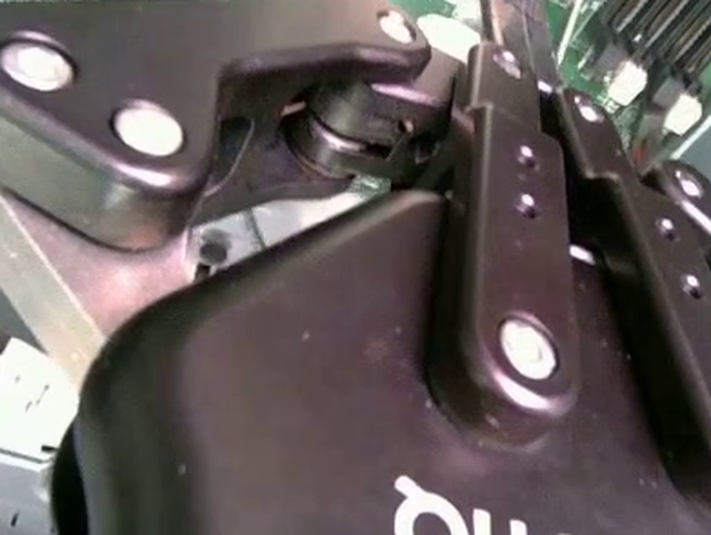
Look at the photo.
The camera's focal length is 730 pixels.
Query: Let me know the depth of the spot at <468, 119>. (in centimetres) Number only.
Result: 9
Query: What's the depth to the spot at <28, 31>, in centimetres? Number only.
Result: 7
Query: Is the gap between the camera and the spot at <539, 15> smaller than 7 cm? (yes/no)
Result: no
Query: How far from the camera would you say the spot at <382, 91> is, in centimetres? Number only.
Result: 10
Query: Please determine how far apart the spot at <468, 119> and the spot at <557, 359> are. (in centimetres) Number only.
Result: 4
